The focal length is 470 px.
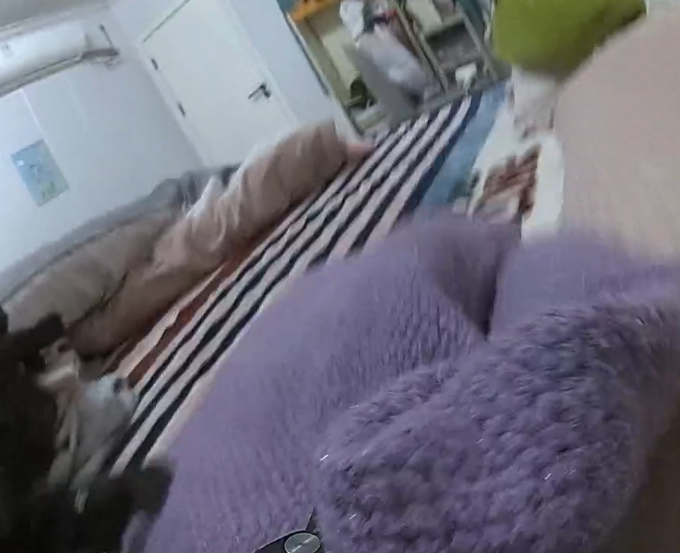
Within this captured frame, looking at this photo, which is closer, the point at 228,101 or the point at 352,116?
the point at 352,116

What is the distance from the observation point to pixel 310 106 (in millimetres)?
3266

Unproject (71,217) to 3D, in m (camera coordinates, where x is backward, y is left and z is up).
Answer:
(-2.698, 1.784, 0.440)

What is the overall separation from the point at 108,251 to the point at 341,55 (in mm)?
2510

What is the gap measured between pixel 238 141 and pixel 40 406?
364.4 centimetres

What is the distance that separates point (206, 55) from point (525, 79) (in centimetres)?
319.7

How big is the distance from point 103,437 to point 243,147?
3.398m

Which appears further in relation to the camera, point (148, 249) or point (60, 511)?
point (148, 249)

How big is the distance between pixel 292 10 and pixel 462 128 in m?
2.407

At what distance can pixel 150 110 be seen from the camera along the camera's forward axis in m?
3.476

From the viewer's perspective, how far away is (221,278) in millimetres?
903

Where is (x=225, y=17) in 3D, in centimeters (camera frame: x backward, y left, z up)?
(-307.7, 94.0, 196.4)

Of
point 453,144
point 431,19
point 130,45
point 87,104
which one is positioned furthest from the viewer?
point 130,45

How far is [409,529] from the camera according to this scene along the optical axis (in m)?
0.062

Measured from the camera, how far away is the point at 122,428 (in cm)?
52.9

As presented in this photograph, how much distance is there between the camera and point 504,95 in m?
1.035

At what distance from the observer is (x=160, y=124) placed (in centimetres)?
355.1

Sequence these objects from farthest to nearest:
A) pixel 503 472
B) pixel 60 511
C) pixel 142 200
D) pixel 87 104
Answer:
pixel 87 104, pixel 142 200, pixel 60 511, pixel 503 472

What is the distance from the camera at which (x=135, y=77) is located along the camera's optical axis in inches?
134.37

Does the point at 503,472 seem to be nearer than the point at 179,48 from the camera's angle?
Yes

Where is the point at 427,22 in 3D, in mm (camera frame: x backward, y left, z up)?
(-2483, -452, 1551)

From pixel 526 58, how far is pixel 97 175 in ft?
9.999

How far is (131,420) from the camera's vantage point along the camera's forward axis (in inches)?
21.82
